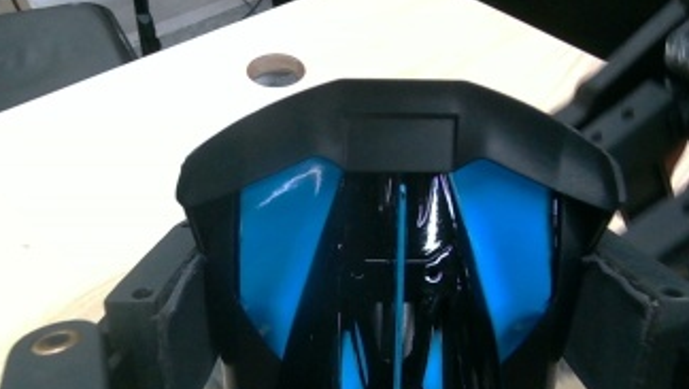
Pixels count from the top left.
Of point (1, 198) and point (234, 377), the one nearer the lens is point (234, 377).
Of point (13, 71) and point (173, 103), the one nearer the lens is point (173, 103).
Of point (232, 15) and point (296, 49), the one nearer the lens is point (296, 49).
The distance from the camera to point (279, 230) is 3.0 in.
The real-world distance between point (296, 49) and point (232, 15) is approximately 60.6 in.
The direct distance between point (173, 103) and point (234, 377) works out to 12.5 in.
